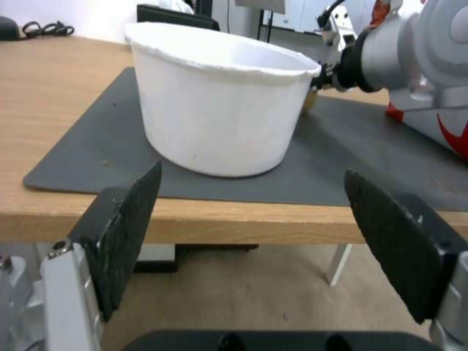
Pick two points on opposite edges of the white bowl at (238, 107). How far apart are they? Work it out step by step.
True size ≈ 17.7 cm
Edges: (138, 87), (296, 120)
Size in the image = sqrt((296 - 138)^2 + (120 - 87)^2) = 161 px
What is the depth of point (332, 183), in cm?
30.7
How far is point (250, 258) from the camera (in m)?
1.284
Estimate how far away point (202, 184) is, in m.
0.260
